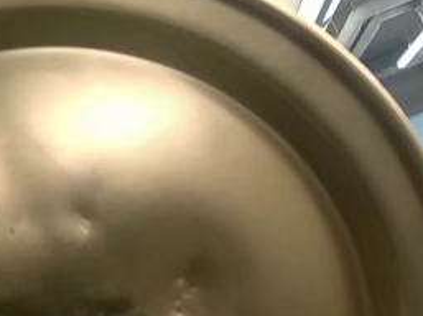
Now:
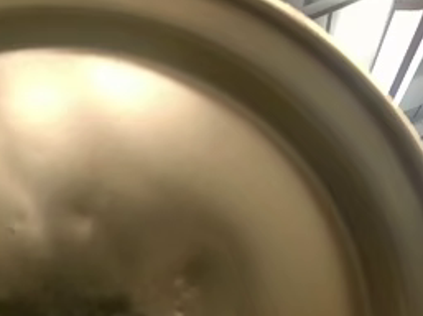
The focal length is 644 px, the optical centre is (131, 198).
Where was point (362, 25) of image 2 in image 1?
out of view
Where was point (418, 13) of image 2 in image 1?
out of view
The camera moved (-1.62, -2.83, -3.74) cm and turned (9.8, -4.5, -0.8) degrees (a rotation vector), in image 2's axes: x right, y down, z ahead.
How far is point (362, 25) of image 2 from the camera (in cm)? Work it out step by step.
Match in image 1: out of view, so can't triangulate
Estimated depth ≈ 218.4 cm
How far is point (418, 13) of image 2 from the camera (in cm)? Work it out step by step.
Match in image 1: out of view, so can't triangulate
Estimated depth ≈ 200.9 cm
